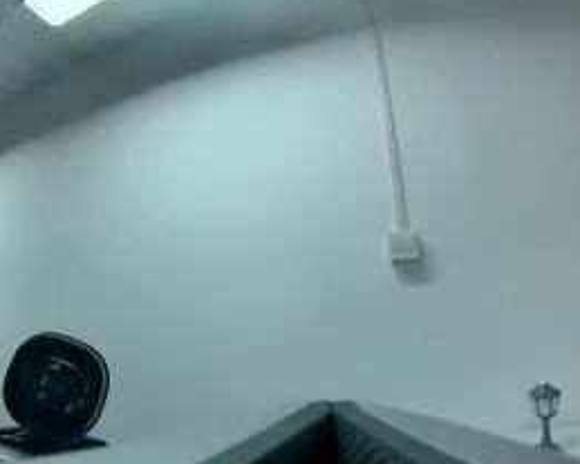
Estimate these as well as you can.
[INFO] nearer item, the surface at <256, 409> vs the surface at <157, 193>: The surface at <256, 409>.
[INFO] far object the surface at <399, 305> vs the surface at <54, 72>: The surface at <54, 72>.
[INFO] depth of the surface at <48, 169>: 1.74 meters.
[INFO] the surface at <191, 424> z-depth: 1.14 meters.
